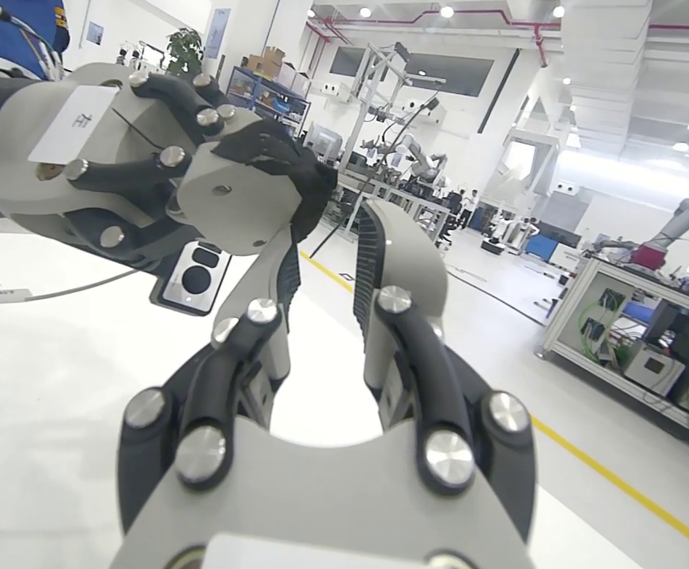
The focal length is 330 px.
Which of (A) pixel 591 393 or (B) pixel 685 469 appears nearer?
(B) pixel 685 469

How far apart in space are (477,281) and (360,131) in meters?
2.653

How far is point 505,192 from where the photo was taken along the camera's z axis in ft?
19.772

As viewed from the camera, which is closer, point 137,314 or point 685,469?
point 137,314

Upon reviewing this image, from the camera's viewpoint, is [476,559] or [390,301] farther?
[390,301]

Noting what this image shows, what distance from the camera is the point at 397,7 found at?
5.322 meters

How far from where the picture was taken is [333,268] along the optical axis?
9.643ft

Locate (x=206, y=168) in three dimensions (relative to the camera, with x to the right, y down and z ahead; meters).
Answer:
(-0.043, -0.036, 0.093)

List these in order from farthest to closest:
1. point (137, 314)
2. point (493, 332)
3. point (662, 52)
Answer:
1. point (662, 52)
2. point (493, 332)
3. point (137, 314)

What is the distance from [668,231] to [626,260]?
360 mm

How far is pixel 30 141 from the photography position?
0.108 metres

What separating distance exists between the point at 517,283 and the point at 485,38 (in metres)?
4.406

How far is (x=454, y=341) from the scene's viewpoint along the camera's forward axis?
2.475m

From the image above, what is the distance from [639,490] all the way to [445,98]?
6.050 m

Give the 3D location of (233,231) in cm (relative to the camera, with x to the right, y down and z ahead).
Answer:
(-4.3, -2.1, 12.1)

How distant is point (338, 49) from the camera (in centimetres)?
567.5

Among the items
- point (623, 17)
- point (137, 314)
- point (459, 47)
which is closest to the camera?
point (137, 314)

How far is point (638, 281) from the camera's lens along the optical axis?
2.645m

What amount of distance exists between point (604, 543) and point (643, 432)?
8.742 feet

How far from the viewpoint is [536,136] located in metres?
5.767

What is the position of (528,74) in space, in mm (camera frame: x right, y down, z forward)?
(3315, -3801, 5420)

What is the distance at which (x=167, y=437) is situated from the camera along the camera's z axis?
6.8 cm

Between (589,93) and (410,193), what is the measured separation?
427.3 centimetres
